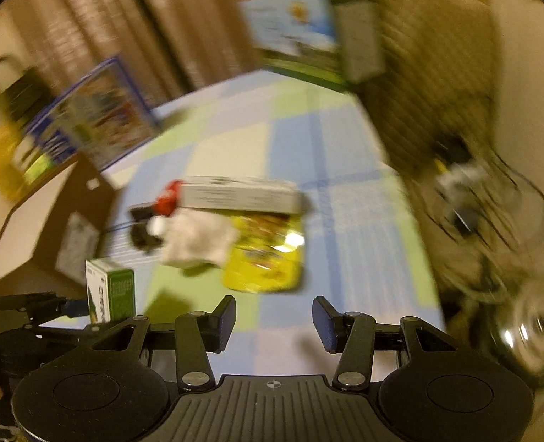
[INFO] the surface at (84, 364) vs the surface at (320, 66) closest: surface at (84, 364)
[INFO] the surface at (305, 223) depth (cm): 29.5
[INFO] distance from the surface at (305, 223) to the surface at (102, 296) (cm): 22.5
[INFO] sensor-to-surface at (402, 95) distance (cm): 56.3
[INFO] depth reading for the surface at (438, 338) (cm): 6.7
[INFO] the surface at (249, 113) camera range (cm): 49.0
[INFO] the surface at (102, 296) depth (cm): 20.2
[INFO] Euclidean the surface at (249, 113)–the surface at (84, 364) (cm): 50.5
